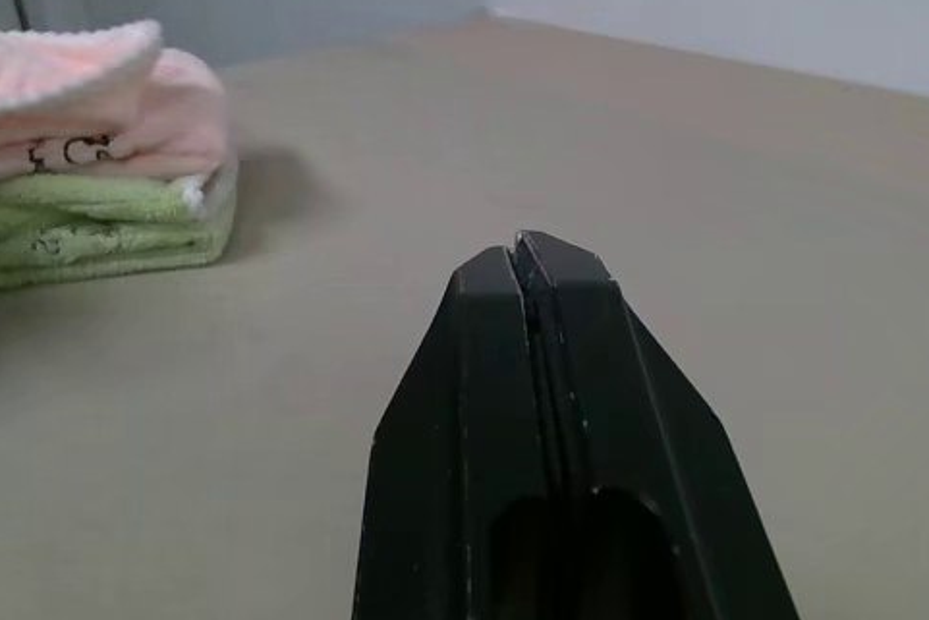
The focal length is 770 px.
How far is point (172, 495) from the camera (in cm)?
24.1
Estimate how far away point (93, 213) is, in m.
0.377
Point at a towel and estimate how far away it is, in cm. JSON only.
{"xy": [18, 232], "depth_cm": 37.5}
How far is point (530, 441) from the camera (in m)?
0.061
